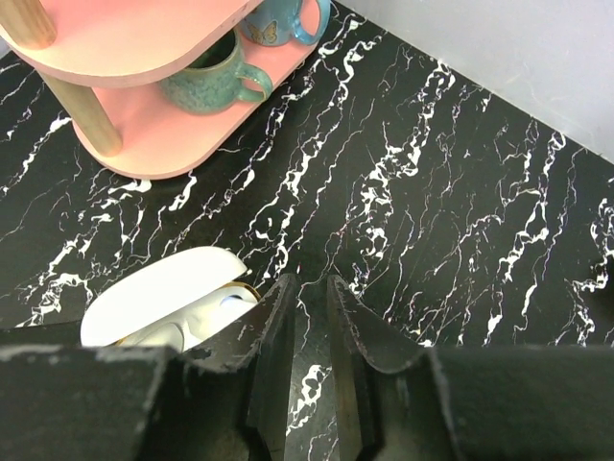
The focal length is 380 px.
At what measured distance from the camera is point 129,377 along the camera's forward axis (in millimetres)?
36

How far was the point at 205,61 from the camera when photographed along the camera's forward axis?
15.57 inches

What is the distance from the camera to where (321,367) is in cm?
43.6

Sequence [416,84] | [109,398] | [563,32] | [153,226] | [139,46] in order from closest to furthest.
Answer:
[109,398], [139,46], [153,226], [563,32], [416,84]

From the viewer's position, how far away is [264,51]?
0.508 m

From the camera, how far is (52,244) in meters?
0.420

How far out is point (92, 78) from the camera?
0.279 metres

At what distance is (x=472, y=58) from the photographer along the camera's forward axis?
56.9 centimetres

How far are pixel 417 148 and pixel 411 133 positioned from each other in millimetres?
24

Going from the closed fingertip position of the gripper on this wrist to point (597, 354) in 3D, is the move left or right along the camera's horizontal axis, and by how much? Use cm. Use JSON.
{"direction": "right", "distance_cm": 2.7}

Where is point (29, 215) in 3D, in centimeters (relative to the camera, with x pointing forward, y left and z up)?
(42.4, 32.1, 2.2)

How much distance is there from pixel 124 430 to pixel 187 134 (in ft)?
1.509

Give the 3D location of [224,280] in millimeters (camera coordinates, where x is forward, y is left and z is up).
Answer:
(118, 27, -15)

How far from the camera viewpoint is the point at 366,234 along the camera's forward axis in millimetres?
492

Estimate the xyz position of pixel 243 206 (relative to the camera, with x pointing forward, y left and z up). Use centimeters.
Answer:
(47.2, 8.5, 3.5)

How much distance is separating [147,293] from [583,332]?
1.942 ft

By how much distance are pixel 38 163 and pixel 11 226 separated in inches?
3.13

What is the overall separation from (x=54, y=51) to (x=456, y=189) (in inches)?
18.97

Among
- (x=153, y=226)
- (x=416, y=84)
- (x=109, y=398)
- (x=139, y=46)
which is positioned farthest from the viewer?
(x=416, y=84)

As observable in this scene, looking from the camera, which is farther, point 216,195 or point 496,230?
point 496,230

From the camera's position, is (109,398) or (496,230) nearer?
(109,398)

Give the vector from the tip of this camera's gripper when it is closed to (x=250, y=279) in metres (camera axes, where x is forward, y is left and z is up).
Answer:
(0.300, 0.070, -0.035)

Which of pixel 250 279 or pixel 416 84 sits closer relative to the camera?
pixel 250 279

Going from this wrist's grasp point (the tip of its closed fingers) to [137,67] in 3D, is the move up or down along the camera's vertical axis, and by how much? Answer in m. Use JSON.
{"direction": "up", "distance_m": 0.146}

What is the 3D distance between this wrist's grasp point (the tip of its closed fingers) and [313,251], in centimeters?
32.4

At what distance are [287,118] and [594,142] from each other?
491mm

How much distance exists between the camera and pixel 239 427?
6.8 centimetres
